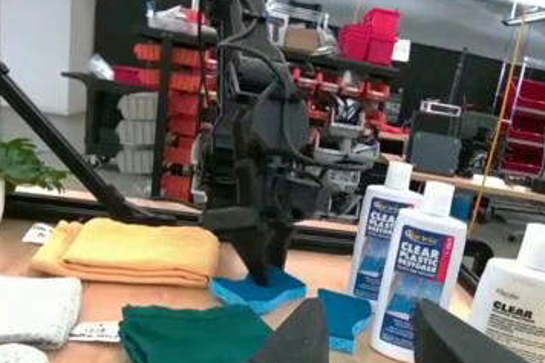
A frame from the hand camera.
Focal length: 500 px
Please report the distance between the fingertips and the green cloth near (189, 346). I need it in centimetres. 34.0
